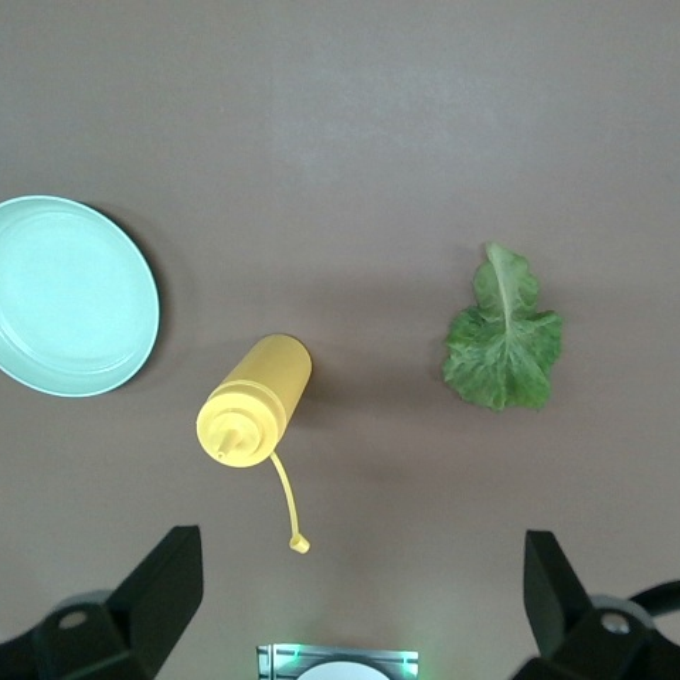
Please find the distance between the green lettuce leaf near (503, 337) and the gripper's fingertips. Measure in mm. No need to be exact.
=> about 390 millimetres
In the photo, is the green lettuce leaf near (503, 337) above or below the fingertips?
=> above
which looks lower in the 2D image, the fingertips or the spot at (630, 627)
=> the spot at (630, 627)
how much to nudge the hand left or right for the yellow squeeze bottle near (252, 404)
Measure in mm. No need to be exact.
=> left: 98 millimetres
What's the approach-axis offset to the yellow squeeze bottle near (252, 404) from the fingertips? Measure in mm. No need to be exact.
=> about 238 millimetres
